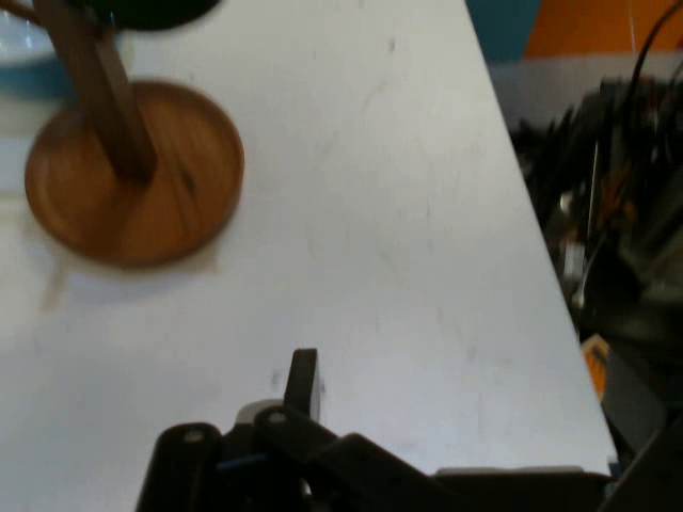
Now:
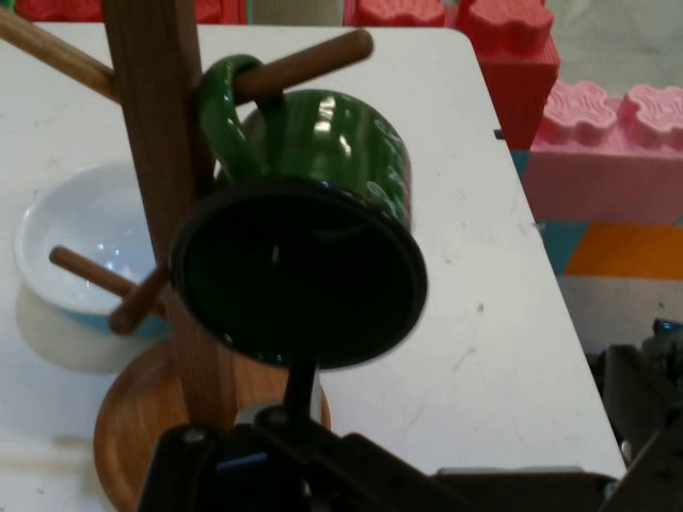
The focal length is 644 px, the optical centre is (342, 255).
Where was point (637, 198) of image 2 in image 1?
out of view
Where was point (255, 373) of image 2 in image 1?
[172, 122]
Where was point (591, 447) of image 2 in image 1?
[491, 157]
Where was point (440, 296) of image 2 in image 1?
[352, 40]
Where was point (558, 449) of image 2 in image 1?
[460, 162]
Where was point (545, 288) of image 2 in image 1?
[457, 22]
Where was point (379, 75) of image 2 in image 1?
out of view
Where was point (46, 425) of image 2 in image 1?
out of view
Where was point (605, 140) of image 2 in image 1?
out of view
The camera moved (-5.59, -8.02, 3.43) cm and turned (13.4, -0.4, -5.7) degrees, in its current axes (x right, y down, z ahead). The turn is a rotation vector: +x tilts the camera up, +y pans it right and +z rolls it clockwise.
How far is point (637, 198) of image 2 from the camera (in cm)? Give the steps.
Match in image 1: out of view, so can't triangulate
Estimated depth ≈ 107.7 cm
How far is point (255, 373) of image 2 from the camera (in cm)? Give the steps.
Match in image 1: (172, 122)
Lens distortion: small
With the camera's turn undone = (172, 122) rotated by (-13.4, 0.4, 5.7) degrees = (187, 259)
Disparity in y = 259 - 373 = -114 px
Pixels from centre = 259 - 255 = 4 px
Depth = (focal length * move down - pixels from centre * move ahead) / disparity = (644 * (-8.02) - 4 * 3.43) / (-114) = (-5164.88 - 13.72) / (-114) = -5178.6 / (-114) = 45.4 cm
